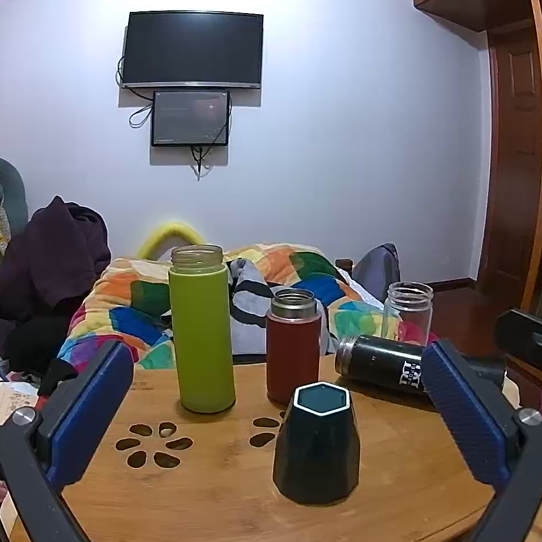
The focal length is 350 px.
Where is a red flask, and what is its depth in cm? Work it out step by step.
Pixel: (293, 348)
Endpoints: (266, 347), (322, 348)
Size in the image = √((322 - 266)² + (348 - 347)²) = 56 px
Physical size ≈ 6.1 cm
Distance = focal length · physical size / size in the image = 350 · 6.1 / 56 = 38.1 cm
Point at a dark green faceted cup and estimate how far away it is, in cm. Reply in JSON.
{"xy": [315, 444], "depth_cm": 22.1}
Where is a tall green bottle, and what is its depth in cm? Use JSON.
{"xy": [201, 331], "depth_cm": 33.5}
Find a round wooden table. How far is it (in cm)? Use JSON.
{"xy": [221, 512], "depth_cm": 21.3}
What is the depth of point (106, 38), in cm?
149.2
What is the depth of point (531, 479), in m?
0.045
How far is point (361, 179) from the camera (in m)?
2.061
